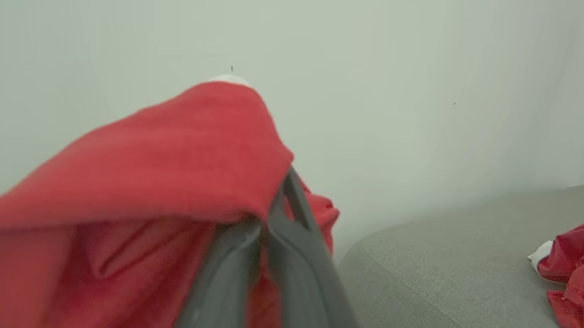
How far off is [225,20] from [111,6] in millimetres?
163

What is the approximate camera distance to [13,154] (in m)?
0.475

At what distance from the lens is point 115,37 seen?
498 millimetres

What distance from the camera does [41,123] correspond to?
1.579 ft

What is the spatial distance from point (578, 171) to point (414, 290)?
3.765 ft

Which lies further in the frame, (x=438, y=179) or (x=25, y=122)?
(x=438, y=179)

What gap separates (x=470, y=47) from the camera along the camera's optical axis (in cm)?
87.4

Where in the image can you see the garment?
[110,213]

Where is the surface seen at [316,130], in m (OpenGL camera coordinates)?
(0.051, 0.063, -0.729)

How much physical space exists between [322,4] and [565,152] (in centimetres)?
107.9

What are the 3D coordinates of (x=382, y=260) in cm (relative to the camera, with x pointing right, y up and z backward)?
(15.2, -16.0, -64.1)

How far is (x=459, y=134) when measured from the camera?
958mm

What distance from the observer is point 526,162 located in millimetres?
1169

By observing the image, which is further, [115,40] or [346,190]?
[346,190]

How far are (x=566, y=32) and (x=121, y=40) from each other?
113.2 centimetres

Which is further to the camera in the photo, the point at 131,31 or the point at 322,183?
the point at 322,183

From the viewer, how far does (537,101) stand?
1.095m

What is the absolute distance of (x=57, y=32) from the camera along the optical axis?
1.509ft
